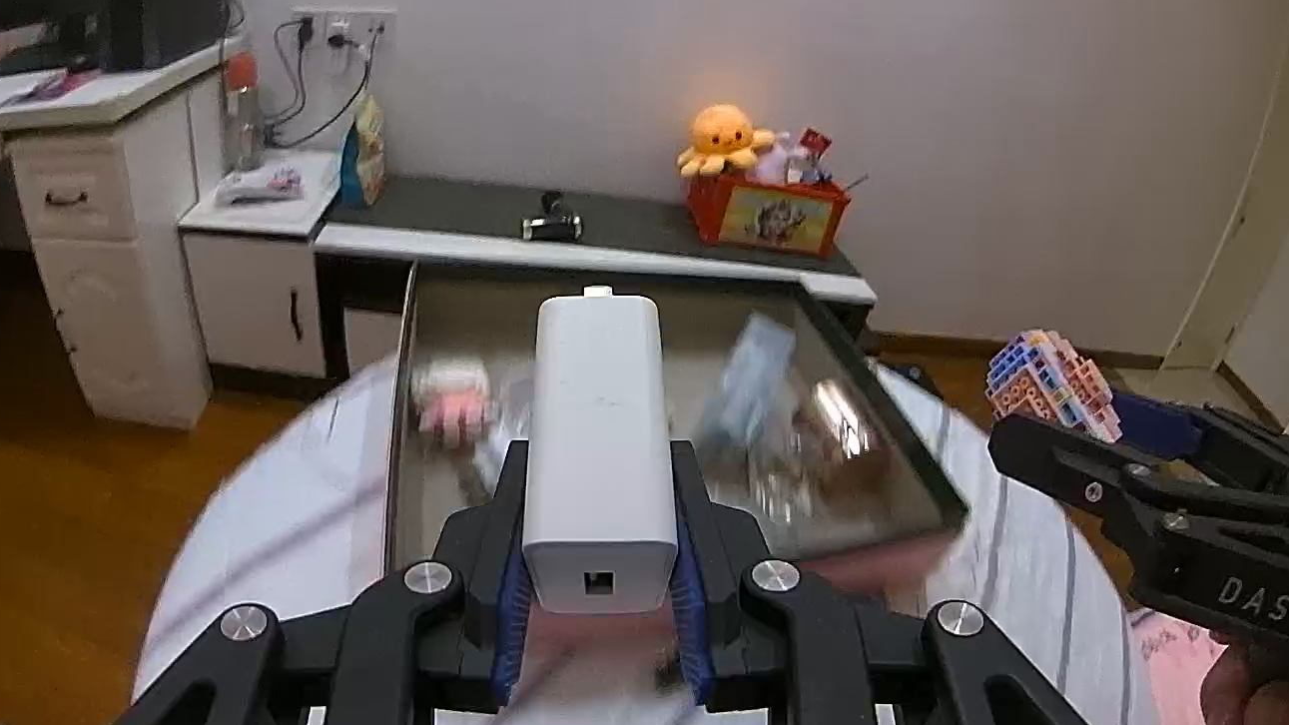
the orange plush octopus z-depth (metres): 1.260
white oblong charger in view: Yes.
